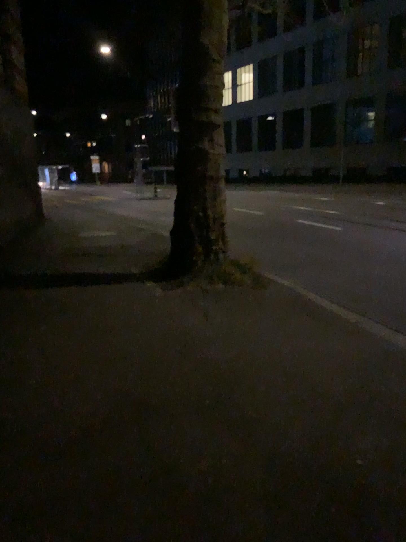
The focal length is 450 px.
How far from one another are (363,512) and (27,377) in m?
2.47

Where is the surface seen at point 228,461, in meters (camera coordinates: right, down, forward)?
(0.14, 1.05, 2.42)

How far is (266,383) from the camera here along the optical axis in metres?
3.37

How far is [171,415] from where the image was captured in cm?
290

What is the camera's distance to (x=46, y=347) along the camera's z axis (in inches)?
157

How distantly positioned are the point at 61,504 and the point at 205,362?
1.80 m

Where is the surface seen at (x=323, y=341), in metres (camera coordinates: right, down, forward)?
(1.14, 0.71, 4.26)

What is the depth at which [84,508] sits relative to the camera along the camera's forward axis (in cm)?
207

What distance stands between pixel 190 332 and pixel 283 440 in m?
1.90

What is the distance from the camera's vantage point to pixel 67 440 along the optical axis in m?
2.60

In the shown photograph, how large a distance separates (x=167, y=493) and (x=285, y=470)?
63cm

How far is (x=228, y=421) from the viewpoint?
2836 mm

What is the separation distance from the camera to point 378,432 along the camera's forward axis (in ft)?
8.96

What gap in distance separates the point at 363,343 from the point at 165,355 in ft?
6.14

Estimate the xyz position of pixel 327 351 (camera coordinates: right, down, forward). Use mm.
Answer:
(1111, 763, 4004)

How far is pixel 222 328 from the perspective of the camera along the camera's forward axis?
453 centimetres

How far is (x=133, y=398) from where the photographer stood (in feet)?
10.2
